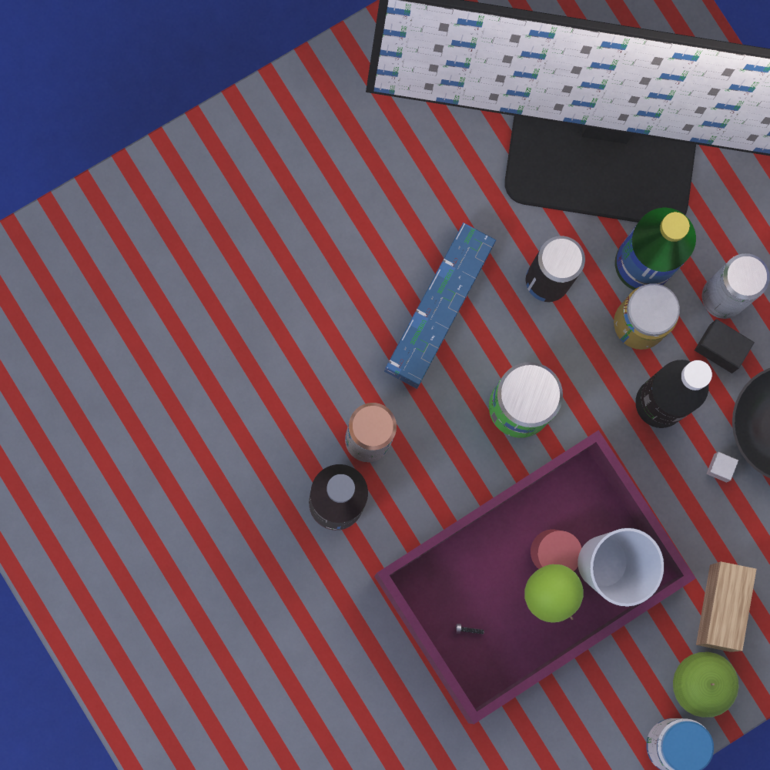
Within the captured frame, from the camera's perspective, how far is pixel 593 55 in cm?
228.1

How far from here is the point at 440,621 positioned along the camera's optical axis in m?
2.550

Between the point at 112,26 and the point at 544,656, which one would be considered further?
the point at 112,26

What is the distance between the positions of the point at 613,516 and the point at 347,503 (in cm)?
35.1

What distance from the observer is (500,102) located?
2.504 m

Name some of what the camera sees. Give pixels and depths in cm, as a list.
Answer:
- monitor (579, 98): 244.1 cm
- bolt (467, 630): 254.2 cm

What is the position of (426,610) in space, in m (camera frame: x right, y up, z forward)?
(0.048, -0.260, 2.551)

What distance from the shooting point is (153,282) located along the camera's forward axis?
8.504ft

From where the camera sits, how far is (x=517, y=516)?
101.23 inches

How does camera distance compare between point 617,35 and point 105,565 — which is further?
point 105,565

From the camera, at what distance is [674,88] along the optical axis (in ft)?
7.728

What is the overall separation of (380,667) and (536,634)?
0.184m

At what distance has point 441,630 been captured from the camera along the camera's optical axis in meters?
2.548

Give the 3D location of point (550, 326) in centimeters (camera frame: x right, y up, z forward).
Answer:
(19.5, 6.9, 260.8)

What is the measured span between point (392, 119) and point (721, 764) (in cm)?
115.5

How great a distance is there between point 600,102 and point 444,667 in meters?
0.652

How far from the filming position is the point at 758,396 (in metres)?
2.597

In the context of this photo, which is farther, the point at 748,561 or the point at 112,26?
the point at 112,26
